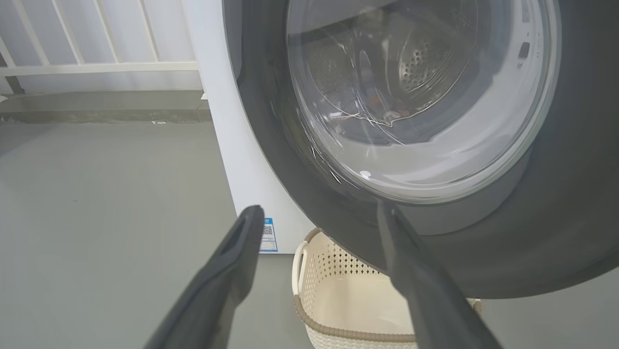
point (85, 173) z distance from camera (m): 0.938
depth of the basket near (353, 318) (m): 0.534
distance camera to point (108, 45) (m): 1.090
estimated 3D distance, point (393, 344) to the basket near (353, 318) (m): 0.174
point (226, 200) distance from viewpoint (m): 0.812
